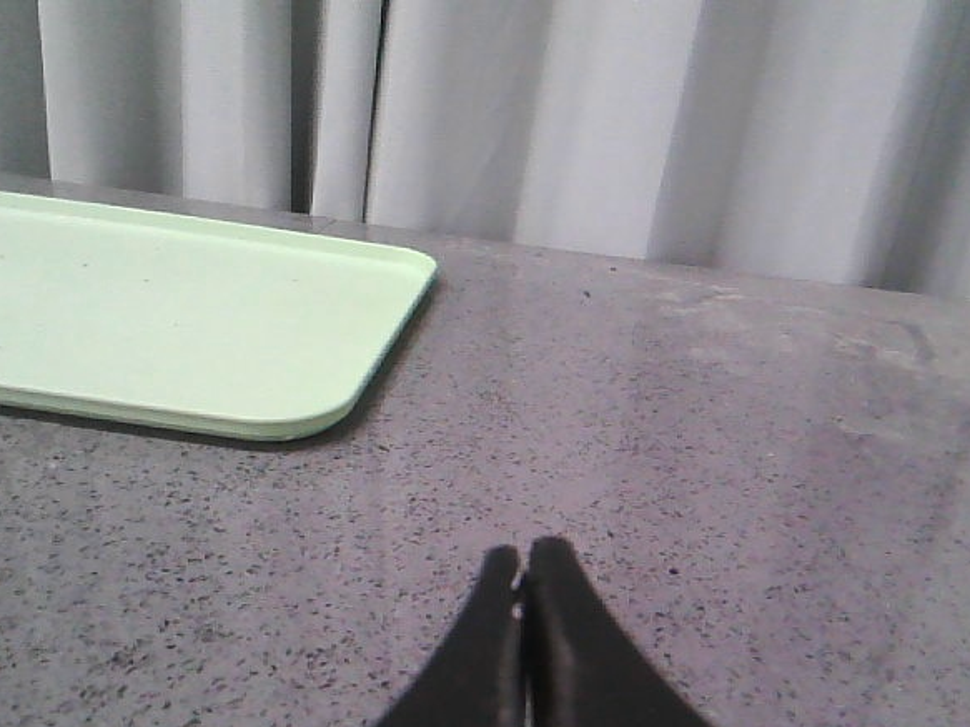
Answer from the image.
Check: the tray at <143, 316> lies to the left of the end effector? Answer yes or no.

Yes.

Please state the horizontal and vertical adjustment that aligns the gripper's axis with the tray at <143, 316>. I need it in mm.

left by 196 and down by 46

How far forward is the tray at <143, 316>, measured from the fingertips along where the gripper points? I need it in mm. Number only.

303

